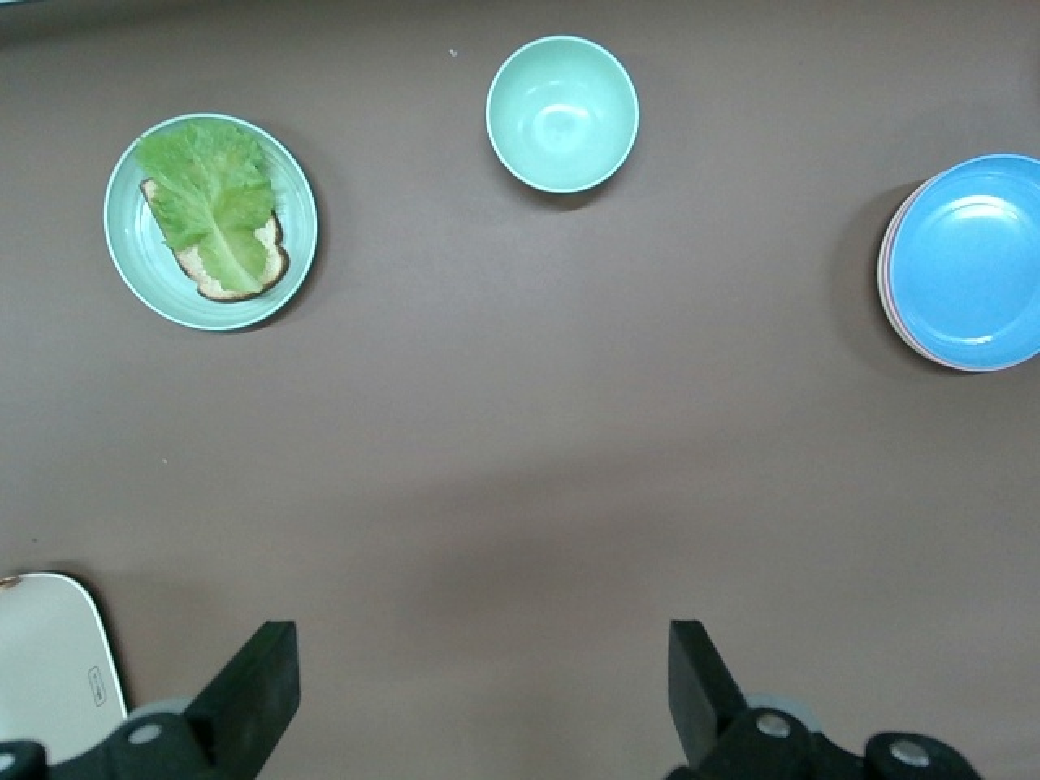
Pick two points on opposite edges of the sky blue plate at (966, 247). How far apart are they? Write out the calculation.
Physical span ≈ 19.1 cm
Edges: (964, 163), (964, 368)
Apparent span = 368 - 163 = 205 px
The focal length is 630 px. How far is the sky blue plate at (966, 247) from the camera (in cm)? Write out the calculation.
Depth = focal length * physical span / apparent span = 630 * 19.1 / 205 = 58.7 cm
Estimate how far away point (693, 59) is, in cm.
59.4
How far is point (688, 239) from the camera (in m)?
0.612
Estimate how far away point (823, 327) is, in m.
0.622
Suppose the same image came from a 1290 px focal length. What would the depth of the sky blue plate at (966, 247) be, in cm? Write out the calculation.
Depth = focal length * physical span / apparent span = 1290 * 19.1 / 205 = 120.2 cm
